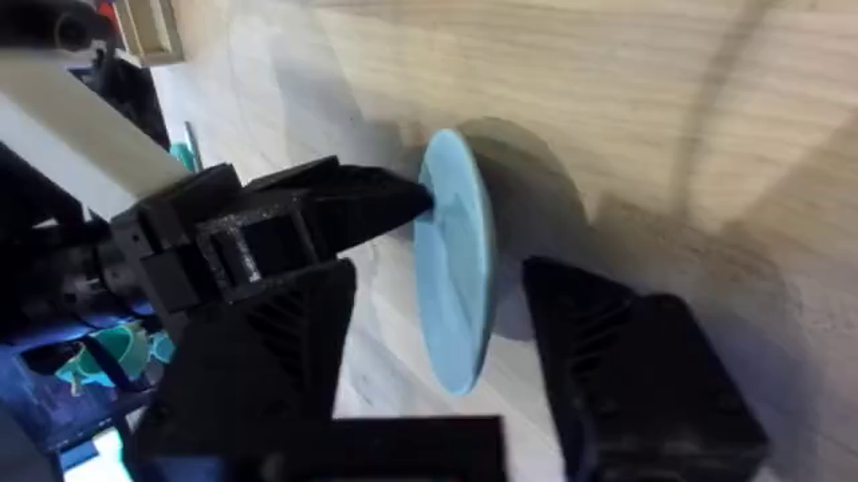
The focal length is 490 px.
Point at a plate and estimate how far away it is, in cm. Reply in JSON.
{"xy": [456, 280], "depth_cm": 22.7}
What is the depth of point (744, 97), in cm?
13.2
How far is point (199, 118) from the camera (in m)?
0.544
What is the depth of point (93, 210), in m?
0.220
